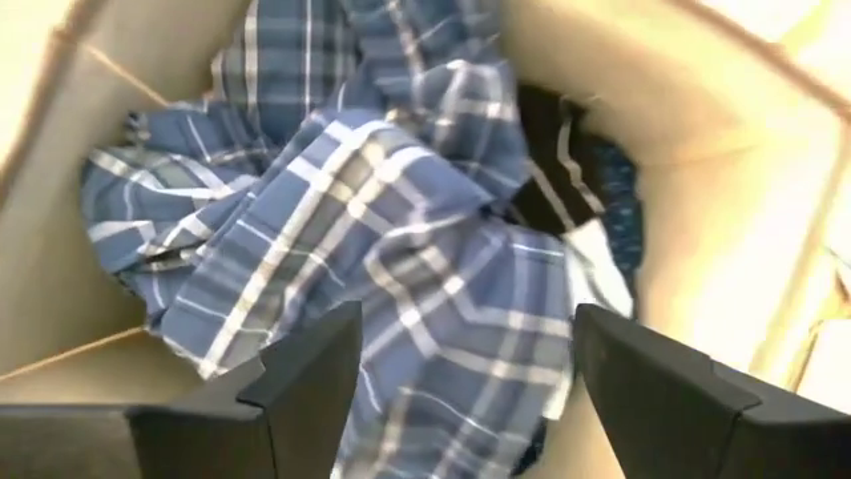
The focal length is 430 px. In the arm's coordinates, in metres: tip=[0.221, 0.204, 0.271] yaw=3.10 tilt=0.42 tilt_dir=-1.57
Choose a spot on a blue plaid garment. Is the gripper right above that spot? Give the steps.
Blue plaid garment: pixel (387, 253)
Going straight down, the gripper lands at: (460, 305)
Offset right in the picture ≈ -0.026 m
Offset up in the picture ≈ 0.018 m
Picture right, in the arm's axes = (cos(yaw), sin(yaw)) = (cos(3.10), sin(3.10)) = (-0.999, 0.042)
Picture up, in the arm's axes = (-sin(yaw), cos(yaw)) = (-0.042, -0.999)
Move = offset right × picture right + offset up × picture up = -0.026 × (-0.999, 0.042) + 0.018 × (-0.042, -0.999) = (0.025, -0.019) m
New position = tip + move = (0.221, 0.204) + (0.025, -0.019) = (0.246, 0.185) m
Distance to move = √(0.025² + (-0.019)²) = 0.031 m
Lined up (within 0.02 m)? 0.031 ≥ 0.02, so no
